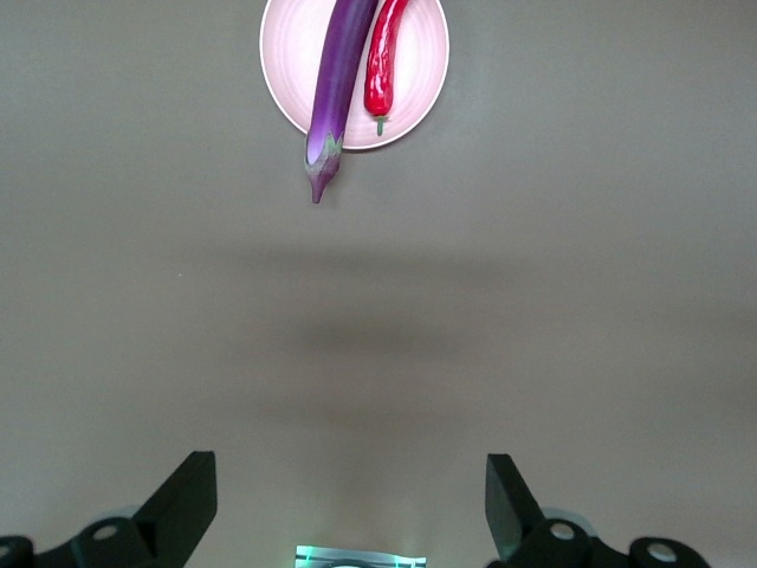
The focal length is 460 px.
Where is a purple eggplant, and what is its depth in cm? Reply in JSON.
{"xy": [350, 20], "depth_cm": 45.0}
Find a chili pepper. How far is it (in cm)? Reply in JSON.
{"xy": [380, 73], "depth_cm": 47.6}
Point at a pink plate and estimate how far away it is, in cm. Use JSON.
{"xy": [292, 30], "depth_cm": 48.2}
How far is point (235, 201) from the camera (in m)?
0.541
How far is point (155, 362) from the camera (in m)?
0.601
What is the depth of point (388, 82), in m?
0.482
